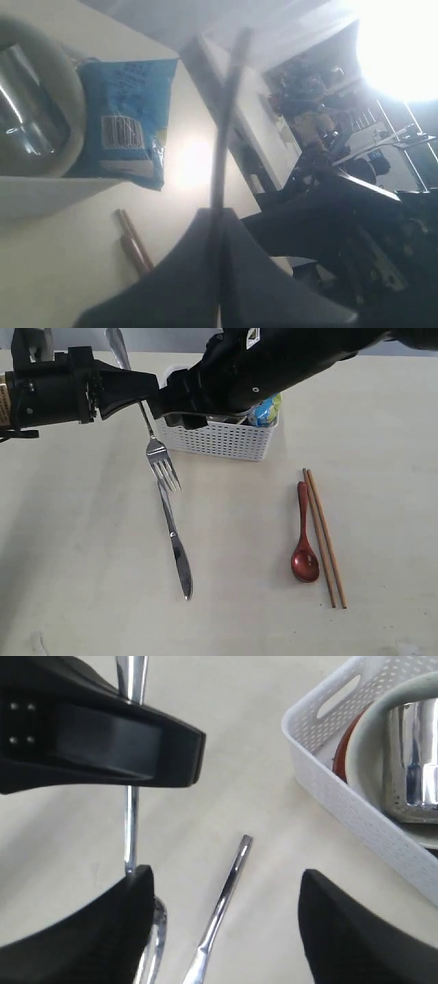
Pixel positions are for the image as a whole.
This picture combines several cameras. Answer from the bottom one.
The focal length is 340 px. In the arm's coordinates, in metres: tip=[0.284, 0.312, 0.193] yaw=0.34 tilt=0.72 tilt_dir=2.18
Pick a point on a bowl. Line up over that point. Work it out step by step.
Bowl: at (362, 744)
Where the gripper would land: (265, 914)
Offset right in the picture ≈ 0.085 m
Offset up in the picture ≈ 0.125 m
Picture right, in the arm's axes = (cos(yaw), sin(yaw)) = (cos(0.34), sin(0.34)) = (0.943, 0.333)
Picture up, in the arm's axes = (-sin(yaw), cos(yaw)) = (-0.333, 0.943)
Move = offset right × picture right + offset up × picture up = 0.085 × (0.943, 0.333) + 0.125 × (-0.333, 0.943) = (0.039, 0.146) m
Target = tip + move = (0.284, 0.312) + (0.039, 0.146) = (0.323, 0.458) m
Length of the move = √(0.039² + 0.146²) = 0.151 m
Lined up already (within 0.02 m)? 0.151 ≥ 0.02, so no
